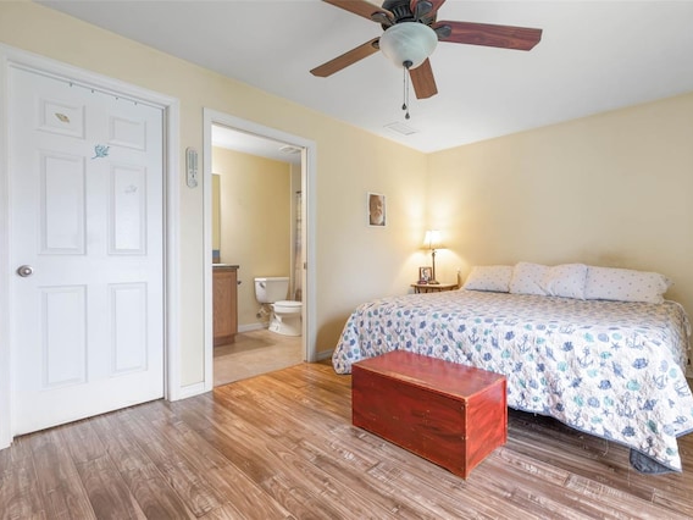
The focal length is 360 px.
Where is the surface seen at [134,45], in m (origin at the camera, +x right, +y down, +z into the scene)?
(-1.38, -1.40, 2.45)

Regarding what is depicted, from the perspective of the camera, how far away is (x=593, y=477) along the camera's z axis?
1.61 metres

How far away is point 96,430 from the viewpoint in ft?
7.21

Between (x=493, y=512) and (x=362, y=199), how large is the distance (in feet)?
10.3

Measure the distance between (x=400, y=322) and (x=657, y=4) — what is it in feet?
7.75

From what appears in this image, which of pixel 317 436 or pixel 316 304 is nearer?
pixel 317 436

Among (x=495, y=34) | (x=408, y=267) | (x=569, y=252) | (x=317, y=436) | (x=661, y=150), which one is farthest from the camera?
(x=408, y=267)

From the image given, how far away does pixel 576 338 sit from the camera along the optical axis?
1827mm

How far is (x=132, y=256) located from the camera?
2505mm

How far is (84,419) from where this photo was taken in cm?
233

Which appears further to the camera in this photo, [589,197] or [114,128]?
[589,197]

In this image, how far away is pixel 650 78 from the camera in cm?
267

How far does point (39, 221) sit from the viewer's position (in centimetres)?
217

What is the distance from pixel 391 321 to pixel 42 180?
7.61ft

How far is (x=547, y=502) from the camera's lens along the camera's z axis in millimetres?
1462

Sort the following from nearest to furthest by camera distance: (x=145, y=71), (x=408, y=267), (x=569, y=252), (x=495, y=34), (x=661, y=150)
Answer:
(x=495, y=34) < (x=145, y=71) < (x=661, y=150) < (x=569, y=252) < (x=408, y=267)

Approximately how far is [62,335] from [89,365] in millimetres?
248

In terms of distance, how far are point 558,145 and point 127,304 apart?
4.09 metres

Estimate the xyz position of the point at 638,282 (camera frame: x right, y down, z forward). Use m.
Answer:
(2.37, 0.18, 2.83)

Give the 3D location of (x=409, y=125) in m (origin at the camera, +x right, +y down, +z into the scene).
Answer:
(0.67, -1.41, 3.77)

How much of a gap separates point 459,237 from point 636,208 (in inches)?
70.9

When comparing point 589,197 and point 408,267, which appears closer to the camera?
point 589,197

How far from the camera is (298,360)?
3.59 metres
